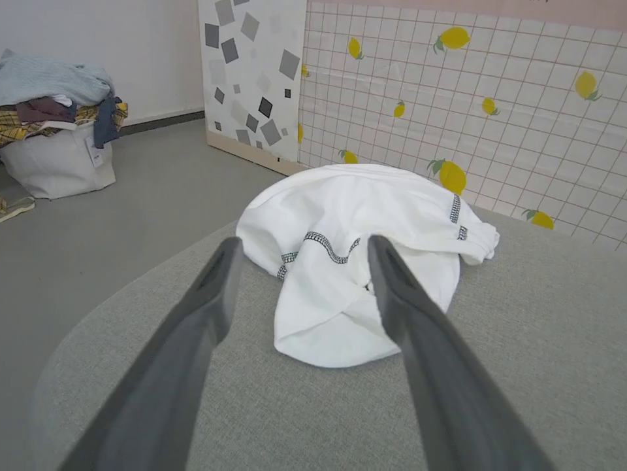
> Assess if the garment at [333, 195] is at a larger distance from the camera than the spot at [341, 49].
No.
